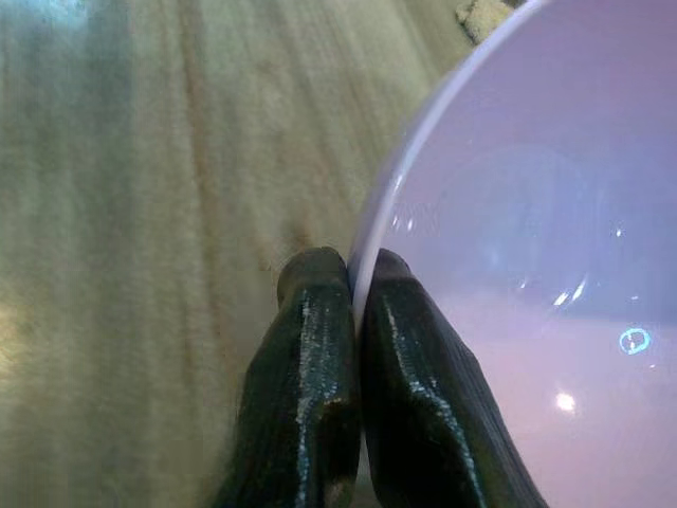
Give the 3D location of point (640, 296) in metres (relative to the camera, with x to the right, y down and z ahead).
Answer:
(0.107, 0.018, 0.152)

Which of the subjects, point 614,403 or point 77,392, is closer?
point 77,392

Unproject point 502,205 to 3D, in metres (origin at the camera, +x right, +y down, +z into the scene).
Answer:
(0.050, -0.013, 0.132)

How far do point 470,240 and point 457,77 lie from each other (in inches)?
2.59

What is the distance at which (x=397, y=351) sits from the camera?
63mm

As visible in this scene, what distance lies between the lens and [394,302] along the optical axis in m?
0.069

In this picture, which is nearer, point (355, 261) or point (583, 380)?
point (355, 261)

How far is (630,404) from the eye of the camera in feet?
0.494

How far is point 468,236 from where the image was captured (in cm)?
12.9

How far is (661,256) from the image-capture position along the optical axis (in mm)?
148

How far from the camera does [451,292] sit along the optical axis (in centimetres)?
12.9

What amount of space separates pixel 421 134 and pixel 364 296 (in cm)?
3.0

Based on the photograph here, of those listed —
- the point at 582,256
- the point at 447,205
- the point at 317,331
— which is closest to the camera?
the point at 317,331

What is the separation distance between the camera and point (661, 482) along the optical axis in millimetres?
142

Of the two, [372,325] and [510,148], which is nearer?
[372,325]

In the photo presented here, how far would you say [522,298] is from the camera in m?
0.144

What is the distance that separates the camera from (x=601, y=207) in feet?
0.472

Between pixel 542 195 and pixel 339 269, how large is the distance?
0.089 meters

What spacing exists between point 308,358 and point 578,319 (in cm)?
12.9

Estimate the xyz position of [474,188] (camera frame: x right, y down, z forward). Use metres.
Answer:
(0.039, -0.017, 0.124)

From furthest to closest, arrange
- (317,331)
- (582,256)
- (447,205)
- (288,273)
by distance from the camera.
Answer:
(582,256)
(447,205)
(288,273)
(317,331)

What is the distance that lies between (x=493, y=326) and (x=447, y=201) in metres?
0.047
